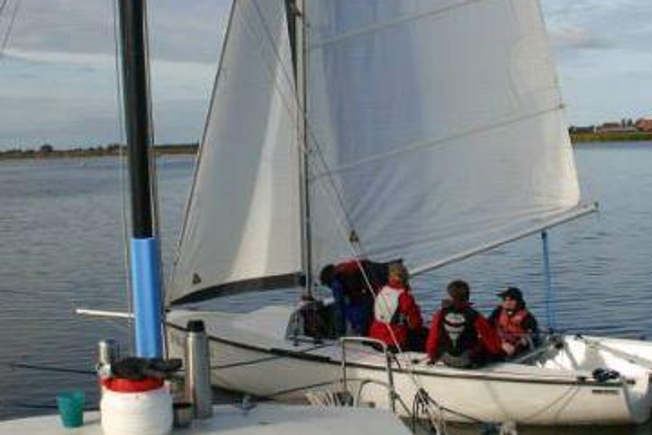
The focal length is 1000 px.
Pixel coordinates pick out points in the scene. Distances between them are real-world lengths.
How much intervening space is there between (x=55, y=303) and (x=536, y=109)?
18343mm

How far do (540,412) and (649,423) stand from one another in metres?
1.80

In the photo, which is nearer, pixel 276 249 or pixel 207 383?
pixel 207 383

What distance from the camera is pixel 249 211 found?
1707cm

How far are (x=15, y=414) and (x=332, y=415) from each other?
11.0 meters

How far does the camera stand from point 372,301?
54.1ft

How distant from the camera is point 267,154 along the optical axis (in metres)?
17.0

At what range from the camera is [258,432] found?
8375mm

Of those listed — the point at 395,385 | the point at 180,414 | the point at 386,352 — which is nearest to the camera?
the point at 180,414

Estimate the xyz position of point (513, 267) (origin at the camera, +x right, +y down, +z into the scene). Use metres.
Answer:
(6.21, 1.65, 32.93)

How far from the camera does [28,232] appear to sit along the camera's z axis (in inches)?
1991

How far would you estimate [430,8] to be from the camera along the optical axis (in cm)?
1661

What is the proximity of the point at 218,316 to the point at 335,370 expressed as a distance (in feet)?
12.0

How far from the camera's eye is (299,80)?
1633 cm

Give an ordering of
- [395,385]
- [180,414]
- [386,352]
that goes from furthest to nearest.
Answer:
[395,385]
[386,352]
[180,414]

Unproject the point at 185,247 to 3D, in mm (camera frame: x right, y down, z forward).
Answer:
(-2277, 470, 16906)

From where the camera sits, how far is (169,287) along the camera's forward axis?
17.6 metres

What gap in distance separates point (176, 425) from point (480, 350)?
7118 mm

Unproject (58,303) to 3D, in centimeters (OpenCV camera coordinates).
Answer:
(-776, 247, 3073)

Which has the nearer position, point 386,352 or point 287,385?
point 386,352

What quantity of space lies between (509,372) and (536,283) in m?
15.7

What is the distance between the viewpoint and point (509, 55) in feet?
55.2

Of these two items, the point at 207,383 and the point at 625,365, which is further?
the point at 625,365
